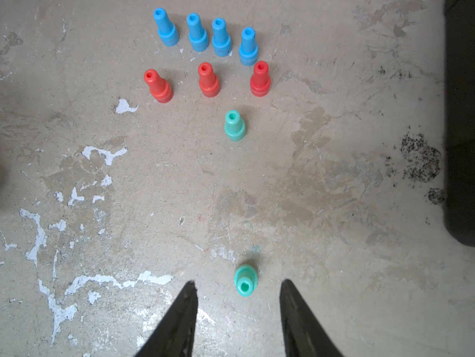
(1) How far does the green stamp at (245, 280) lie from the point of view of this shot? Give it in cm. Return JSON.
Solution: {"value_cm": 19.5}
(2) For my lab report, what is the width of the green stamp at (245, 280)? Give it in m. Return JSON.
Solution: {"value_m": 0.024}
